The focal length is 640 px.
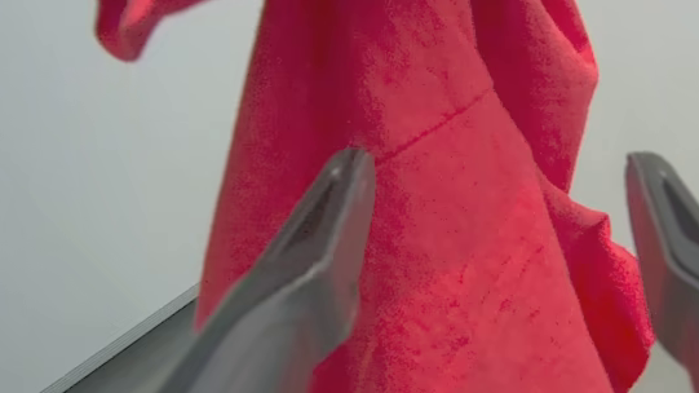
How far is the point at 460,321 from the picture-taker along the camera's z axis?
130mm

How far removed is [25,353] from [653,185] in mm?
721

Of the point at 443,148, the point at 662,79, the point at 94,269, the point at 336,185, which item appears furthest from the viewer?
the point at 94,269

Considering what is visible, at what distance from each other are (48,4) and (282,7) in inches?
21.43

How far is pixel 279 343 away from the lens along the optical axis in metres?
0.081

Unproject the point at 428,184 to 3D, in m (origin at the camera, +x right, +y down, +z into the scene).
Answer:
(0.016, -0.002, 0.126)

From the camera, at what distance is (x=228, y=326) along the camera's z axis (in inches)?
3.24

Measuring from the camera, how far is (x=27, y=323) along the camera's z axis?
69.3cm

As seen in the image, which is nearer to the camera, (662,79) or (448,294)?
(448,294)

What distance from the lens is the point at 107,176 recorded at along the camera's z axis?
0.696 m

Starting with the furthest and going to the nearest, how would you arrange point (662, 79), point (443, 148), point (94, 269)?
point (94, 269), point (662, 79), point (443, 148)

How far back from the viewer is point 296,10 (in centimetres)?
12.4

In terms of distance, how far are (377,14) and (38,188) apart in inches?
23.74

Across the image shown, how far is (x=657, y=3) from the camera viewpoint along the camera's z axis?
58.6 cm

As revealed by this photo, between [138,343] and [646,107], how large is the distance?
68.5 cm

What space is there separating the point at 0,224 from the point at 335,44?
23.53 inches

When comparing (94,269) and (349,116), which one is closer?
(349,116)

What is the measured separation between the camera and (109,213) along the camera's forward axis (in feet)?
2.336

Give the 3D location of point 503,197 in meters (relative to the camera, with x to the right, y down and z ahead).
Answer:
(0.032, 0.000, 0.131)

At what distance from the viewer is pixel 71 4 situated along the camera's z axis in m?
0.606

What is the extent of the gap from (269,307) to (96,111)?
0.626m

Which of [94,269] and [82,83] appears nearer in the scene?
[82,83]

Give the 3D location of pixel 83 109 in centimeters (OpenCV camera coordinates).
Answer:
(-24.7, -8.5, 64.9)
